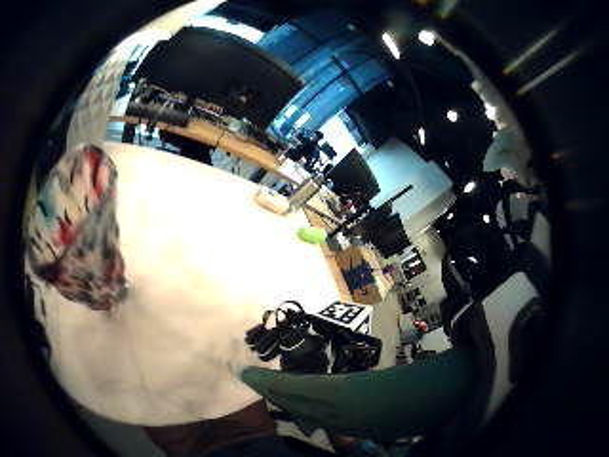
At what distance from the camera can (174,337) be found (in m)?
0.19

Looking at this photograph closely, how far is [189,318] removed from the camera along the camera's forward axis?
0.716 feet

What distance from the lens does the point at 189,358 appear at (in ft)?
0.59

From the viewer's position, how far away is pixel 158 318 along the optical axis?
19.1 centimetres
